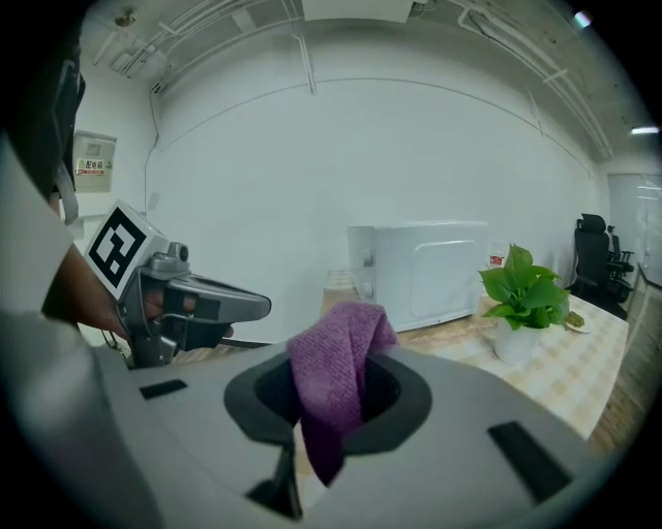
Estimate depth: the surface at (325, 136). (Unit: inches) 34.0 in
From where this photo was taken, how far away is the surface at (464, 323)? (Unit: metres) 0.312 m
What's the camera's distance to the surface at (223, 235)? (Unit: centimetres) 106.0 cm
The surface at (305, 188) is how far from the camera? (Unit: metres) 0.954 m
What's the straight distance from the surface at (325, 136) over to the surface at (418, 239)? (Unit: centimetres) 99.7 cm
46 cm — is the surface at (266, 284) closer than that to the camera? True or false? false
